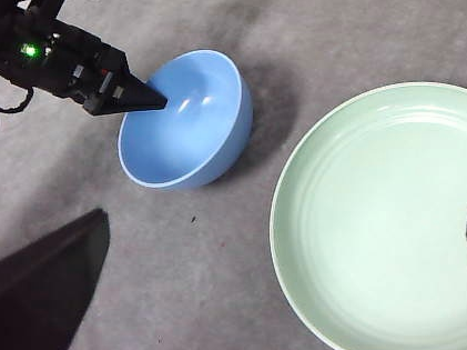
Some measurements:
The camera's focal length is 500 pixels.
1. How far away from the fingertips is the green plate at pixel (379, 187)?
266 mm.
2. remaining end effector advance to the blue bowl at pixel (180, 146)?
329 mm.
3. How far do I need to slide sideways to line up with the blue bowl?
104 mm to the left.
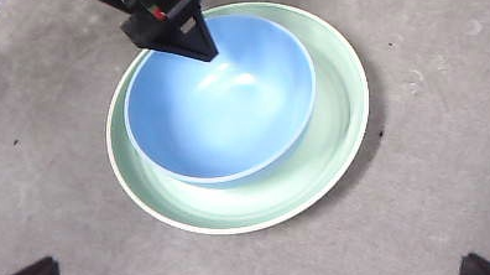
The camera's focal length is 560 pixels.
4. How far away from the fingertips is the green plate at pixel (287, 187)?
282 mm.
5. remaining end effector advance to the blue bowl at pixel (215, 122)?
311 mm.
6. How far do I need to slide sideways to line up with the blue bowl?
35 mm to the left.
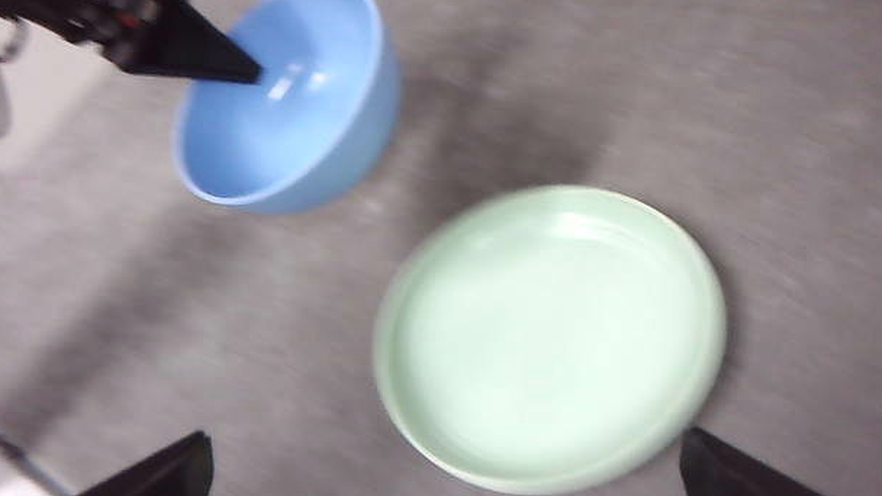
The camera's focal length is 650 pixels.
7. How far away from the fingertips is the green plate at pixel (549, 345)?
280 mm.
8. remaining end effector advance to the blue bowl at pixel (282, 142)?
343 mm.
9. How far do I need to slide sideways to line up with the blue bowl?
111 mm to the left.
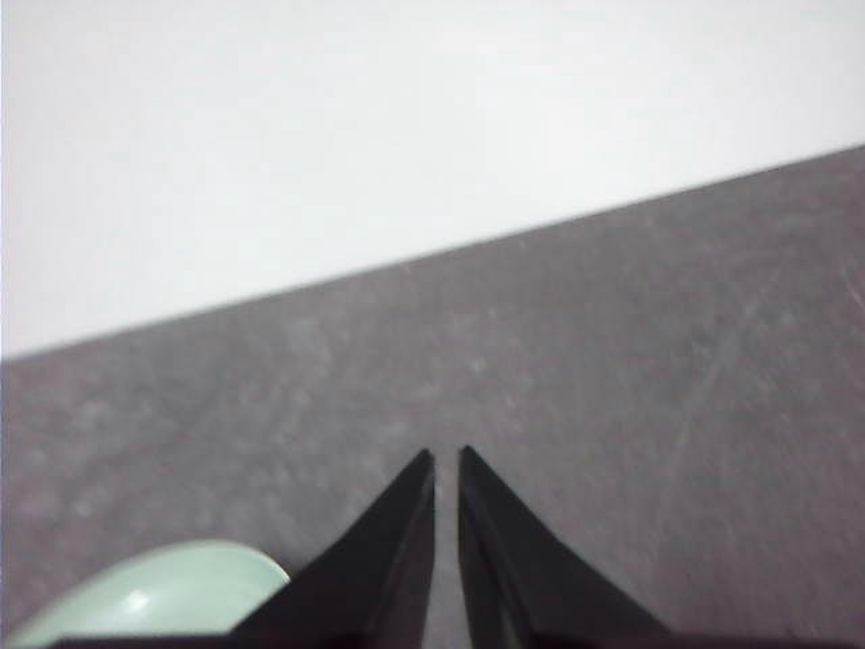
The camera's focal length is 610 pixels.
10. How far away from the fingertips is the green plate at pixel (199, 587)?
295 mm.
